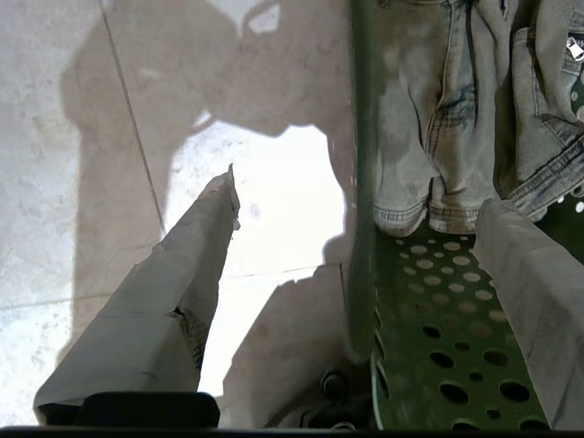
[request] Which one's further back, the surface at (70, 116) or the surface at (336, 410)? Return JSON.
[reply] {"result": "surface at (70, 116)"}
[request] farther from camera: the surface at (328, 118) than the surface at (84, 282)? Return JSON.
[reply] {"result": false}
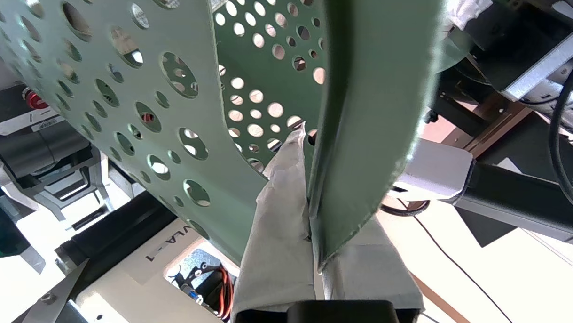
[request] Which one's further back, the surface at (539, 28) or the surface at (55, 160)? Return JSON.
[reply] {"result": "surface at (55, 160)"}
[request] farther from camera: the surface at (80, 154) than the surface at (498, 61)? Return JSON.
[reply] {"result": true}
